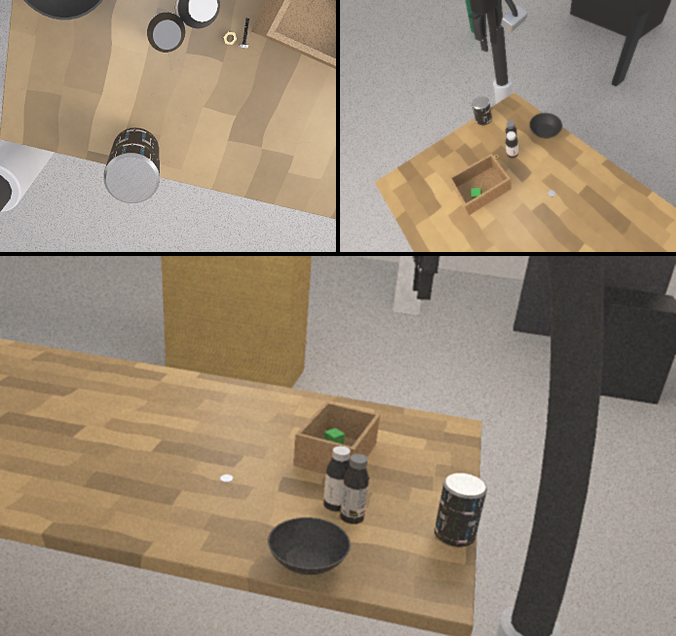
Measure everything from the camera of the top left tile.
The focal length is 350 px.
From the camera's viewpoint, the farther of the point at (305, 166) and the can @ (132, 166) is the point at (305, 166).
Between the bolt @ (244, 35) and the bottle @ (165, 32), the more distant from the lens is the bolt.
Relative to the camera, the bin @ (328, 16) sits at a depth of 0.494 m.
